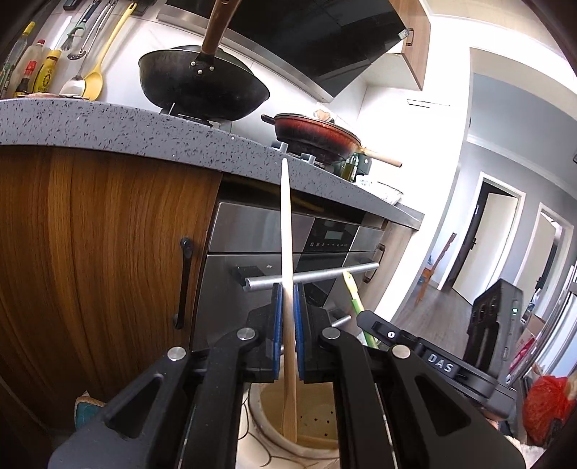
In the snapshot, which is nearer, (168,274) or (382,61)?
(168,274)

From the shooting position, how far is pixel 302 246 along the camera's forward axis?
43.2 centimetres

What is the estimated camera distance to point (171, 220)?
24.0 centimetres

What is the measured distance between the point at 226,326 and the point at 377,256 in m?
0.57

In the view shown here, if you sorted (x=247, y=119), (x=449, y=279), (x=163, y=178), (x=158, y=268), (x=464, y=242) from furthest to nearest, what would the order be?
(x=449, y=279) → (x=464, y=242) → (x=247, y=119) → (x=158, y=268) → (x=163, y=178)

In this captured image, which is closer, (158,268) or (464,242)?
(158,268)

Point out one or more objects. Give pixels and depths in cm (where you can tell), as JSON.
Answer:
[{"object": "cream holder cup", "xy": [267, 430]}, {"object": "oven handle bar", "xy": [325, 276], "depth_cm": 45.0}, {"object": "wooden stick", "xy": [287, 231]}]

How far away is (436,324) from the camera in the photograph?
177.3cm

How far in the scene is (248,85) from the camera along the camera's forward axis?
39.6 cm

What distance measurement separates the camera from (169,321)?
11.37 inches

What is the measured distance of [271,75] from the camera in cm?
77.2

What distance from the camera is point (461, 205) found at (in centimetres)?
270.7

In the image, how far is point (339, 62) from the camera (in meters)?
0.77

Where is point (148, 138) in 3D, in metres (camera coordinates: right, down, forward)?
(-0.129, -0.089, 0.162)

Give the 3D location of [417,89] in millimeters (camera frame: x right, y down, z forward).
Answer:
(754, -845, 928)

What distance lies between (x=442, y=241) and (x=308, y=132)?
3326 mm

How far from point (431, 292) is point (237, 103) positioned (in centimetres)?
339.9

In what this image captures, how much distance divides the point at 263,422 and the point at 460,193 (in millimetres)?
3842
